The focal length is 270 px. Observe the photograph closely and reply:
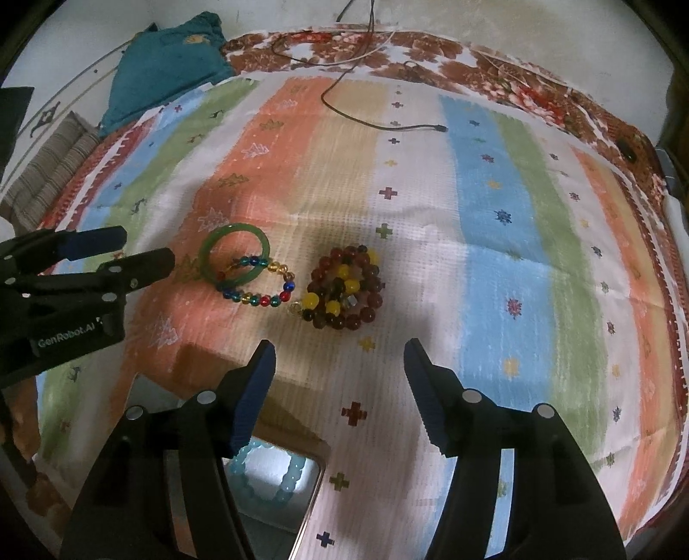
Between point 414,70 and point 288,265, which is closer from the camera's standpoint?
point 288,265

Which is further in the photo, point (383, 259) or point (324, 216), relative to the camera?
point (324, 216)

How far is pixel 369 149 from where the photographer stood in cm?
32.1

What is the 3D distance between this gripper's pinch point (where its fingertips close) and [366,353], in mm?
85

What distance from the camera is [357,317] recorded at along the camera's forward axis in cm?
22.2

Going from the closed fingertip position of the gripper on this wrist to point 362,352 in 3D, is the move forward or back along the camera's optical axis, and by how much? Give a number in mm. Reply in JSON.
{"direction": "forward", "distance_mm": 81}

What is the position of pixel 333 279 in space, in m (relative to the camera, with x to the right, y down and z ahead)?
(-0.010, -0.003, 0.238)

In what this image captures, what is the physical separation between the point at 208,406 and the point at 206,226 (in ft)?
0.81

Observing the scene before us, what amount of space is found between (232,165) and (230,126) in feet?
0.39

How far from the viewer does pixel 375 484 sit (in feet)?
0.52

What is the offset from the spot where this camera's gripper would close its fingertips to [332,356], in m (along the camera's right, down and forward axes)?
(-0.011, 0.023, 0.081)

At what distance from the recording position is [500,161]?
32.1cm

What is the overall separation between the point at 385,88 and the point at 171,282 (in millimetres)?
493

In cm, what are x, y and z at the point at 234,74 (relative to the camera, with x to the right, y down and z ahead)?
(-28.4, -53.8, 48.3)

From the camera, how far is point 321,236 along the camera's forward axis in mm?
261

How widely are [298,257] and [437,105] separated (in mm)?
398

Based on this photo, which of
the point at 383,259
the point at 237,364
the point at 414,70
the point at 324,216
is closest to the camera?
the point at 237,364

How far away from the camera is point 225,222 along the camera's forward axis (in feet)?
0.88

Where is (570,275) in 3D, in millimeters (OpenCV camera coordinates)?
(277, -8, 236)

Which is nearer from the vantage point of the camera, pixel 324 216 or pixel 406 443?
pixel 406 443

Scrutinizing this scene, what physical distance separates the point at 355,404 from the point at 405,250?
0.482ft

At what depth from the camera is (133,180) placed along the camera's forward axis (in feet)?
1.04

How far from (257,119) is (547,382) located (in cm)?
52.8

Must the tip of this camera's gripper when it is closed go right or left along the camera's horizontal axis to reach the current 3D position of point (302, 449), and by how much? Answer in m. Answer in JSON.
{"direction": "left", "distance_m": 0.025}

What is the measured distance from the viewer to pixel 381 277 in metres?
0.24

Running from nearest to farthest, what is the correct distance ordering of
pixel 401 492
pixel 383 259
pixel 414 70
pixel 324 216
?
pixel 401 492 → pixel 383 259 → pixel 324 216 → pixel 414 70

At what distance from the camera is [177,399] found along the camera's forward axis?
0.13 meters
